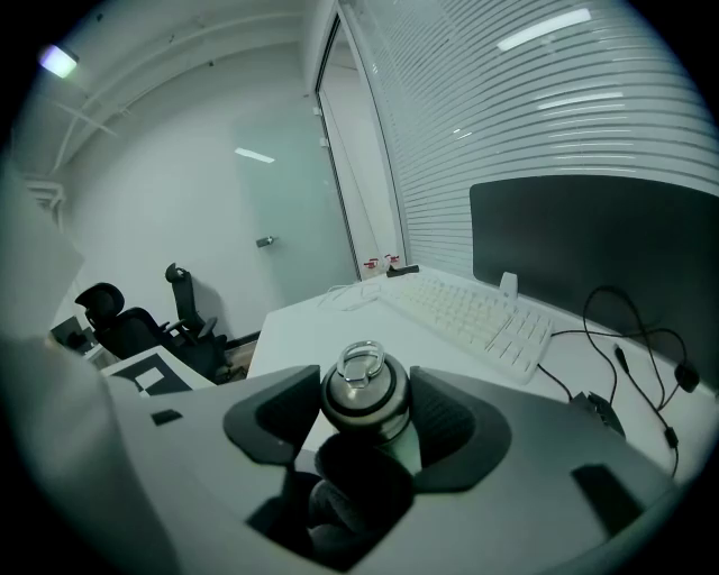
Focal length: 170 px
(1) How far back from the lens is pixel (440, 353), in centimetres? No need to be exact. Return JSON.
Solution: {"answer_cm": 24}
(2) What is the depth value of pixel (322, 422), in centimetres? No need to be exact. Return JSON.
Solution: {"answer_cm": 18}
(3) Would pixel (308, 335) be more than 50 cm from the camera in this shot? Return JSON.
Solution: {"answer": false}
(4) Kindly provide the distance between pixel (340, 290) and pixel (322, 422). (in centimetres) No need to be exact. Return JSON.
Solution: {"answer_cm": 45}
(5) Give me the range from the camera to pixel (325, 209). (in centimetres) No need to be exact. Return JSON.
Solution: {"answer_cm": 152}
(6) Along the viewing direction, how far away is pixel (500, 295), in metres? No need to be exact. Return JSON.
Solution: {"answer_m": 0.33}
